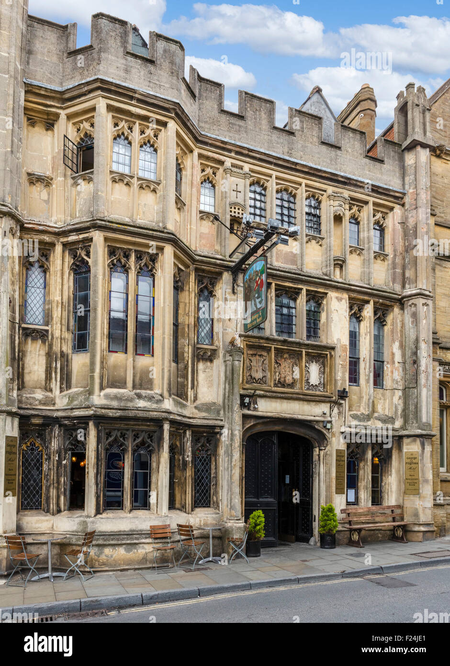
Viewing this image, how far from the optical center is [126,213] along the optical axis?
47.3 feet

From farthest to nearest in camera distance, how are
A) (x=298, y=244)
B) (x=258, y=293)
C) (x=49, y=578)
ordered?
(x=298, y=244)
(x=258, y=293)
(x=49, y=578)

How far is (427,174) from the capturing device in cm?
1959

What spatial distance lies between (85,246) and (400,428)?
10683 millimetres

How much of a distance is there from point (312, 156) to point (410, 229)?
395 centimetres

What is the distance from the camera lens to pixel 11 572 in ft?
39.3

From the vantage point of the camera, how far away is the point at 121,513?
1325 centimetres

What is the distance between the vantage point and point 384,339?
63.1ft

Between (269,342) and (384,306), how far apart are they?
15.8ft

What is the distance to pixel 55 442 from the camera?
13578mm

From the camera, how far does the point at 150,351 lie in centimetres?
1434

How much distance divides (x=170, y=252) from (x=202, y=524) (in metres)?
6.42

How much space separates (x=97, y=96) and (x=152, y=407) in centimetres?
717

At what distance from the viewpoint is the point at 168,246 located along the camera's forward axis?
1457 cm

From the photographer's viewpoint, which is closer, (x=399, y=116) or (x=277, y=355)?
(x=277, y=355)

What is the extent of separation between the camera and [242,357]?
52.0ft

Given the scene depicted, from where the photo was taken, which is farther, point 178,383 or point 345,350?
point 345,350

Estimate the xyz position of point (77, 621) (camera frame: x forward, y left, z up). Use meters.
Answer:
(9.57, 2.25, -4.41)

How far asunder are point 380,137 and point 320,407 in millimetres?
8859

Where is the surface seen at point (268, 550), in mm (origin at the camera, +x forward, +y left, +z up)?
(15758, -1104, -5483)

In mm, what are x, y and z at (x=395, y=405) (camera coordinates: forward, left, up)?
(18750, -5103, -2160)

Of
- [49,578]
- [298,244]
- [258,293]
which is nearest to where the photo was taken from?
[49,578]

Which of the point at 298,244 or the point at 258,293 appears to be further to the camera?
the point at 298,244
